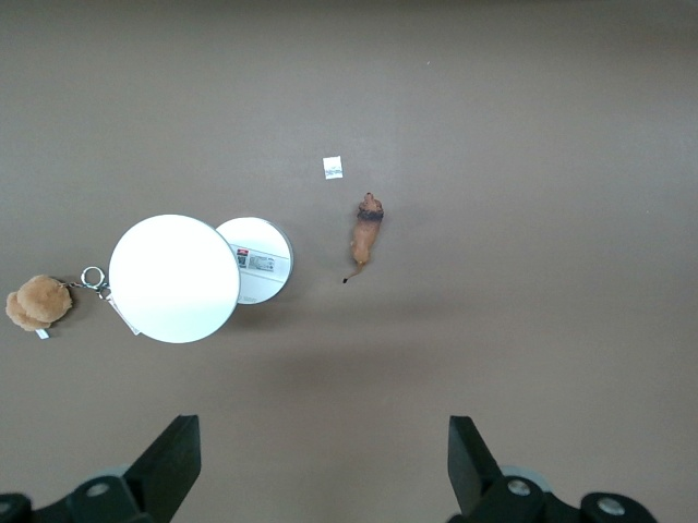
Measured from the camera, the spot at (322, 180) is 23.3 in away.
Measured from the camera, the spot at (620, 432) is 25.7 in away.
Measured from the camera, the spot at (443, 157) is 23.3 in away.
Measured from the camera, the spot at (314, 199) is 23.4 in away.
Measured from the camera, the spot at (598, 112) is 23.3 in away.
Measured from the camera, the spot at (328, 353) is 24.5 in away.
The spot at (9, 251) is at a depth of 23.1 in.
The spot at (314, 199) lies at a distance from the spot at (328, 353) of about 8.8 in.
